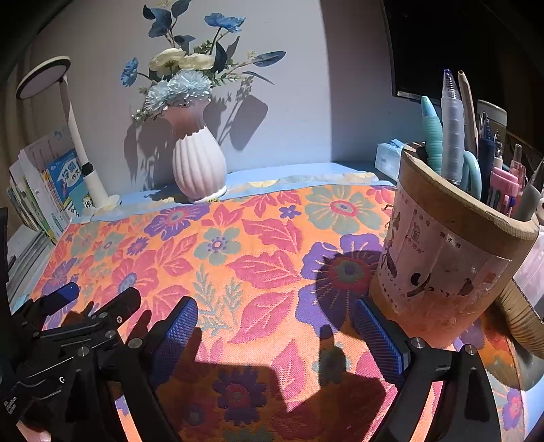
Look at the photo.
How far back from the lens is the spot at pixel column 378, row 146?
About 320 millimeters.

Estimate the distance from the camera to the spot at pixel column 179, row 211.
About 317 millimeters.

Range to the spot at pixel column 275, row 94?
About 333 millimeters.

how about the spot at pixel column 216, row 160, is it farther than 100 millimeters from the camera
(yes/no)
Yes.

